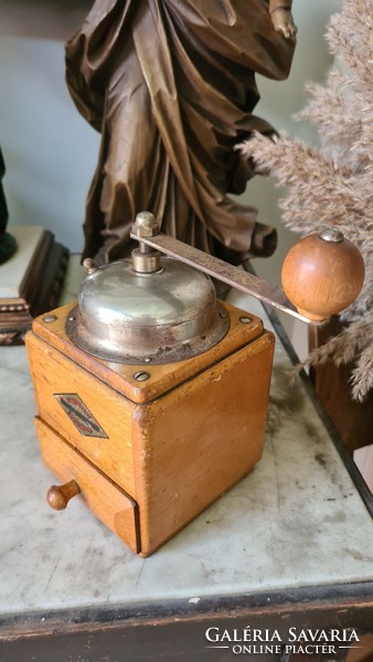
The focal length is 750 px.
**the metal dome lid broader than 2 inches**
Yes.

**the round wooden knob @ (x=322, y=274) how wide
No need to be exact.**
2 inches.

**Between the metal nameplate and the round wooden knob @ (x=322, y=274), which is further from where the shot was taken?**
The metal nameplate.

